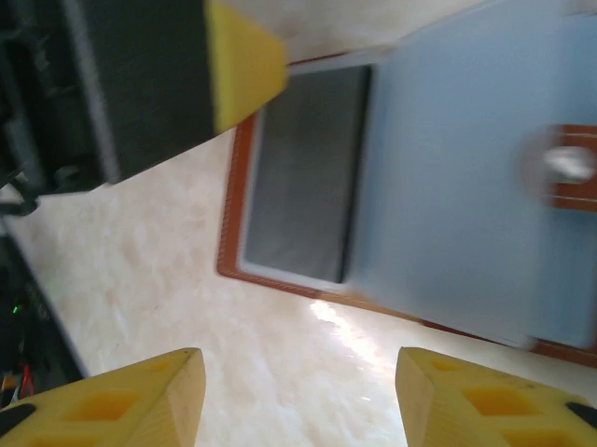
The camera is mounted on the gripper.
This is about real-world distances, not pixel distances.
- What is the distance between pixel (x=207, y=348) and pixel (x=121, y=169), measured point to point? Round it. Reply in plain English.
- The actual distance between pixel (x=207, y=348) and pixel (x=121, y=169) is close to 13 centimeters.
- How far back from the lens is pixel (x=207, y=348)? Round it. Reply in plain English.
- The estimated depth of pixel (x=207, y=348) from the camera is 20 centimeters.
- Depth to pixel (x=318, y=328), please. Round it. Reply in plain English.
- The estimated depth of pixel (x=318, y=328) from the camera is 16 centimeters.
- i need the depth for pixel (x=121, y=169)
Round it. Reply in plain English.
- The range from the camera to pixel (x=121, y=169) is 10 centimeters.
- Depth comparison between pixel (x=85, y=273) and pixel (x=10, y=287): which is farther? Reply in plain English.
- For pixel (x=85, y=273) versus pixel (x=10, y=287), the deeper object is pixel (x=10, y=287).
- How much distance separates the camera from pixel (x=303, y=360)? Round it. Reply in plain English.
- Pixel (x=303, y=360) sits 16 centimeters from the camera.
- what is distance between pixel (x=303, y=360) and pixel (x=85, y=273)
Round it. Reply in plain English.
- Pixel (x=303, y=360) and pixel (x=85, y=273) are 20 centimeters apart.
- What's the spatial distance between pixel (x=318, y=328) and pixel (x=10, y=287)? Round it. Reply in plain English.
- distance from pixel (x=318, y=328) to pixel (x=10, y=287) is roughly 30 centimeters
